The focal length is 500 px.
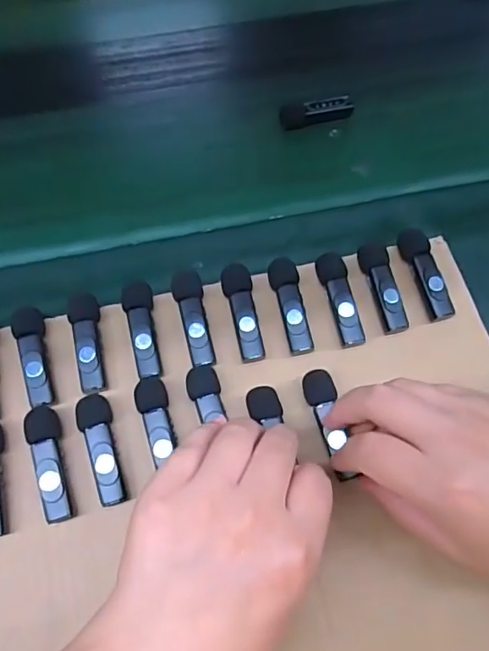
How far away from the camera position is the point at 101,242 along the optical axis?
40.0 centimetres

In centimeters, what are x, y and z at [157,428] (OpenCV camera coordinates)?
(-5.1, 6.0, 29.1)

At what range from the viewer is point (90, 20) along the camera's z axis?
68.7cm

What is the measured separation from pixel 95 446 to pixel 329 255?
0.19m

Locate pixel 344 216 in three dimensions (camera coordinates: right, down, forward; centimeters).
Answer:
(7.9, -8.6, 39.3)

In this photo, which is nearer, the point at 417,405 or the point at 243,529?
the point at 243,529

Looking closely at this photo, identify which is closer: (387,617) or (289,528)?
(289,528)

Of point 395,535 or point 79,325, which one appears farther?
point 79,325

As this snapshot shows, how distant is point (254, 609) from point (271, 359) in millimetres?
152

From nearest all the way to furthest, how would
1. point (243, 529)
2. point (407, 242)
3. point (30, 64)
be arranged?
point (243, 529), point (407, 242), point (30, 64)

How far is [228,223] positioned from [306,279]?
9.9cm

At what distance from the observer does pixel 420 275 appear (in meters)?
0.33

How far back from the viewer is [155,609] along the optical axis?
0.642 feet

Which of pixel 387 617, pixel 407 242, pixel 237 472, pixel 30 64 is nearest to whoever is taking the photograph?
pixel 237 472

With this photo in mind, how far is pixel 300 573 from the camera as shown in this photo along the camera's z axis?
0.643 feet

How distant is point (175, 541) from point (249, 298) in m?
0.16

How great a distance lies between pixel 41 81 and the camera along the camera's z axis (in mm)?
710

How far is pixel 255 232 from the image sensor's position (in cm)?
39.3

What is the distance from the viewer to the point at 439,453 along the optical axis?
8.76 inches

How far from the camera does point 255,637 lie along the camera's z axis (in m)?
0.19

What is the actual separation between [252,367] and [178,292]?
0.07m

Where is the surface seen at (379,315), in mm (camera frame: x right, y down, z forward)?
(89, -6, 327)

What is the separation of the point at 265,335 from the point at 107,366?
10.2cm
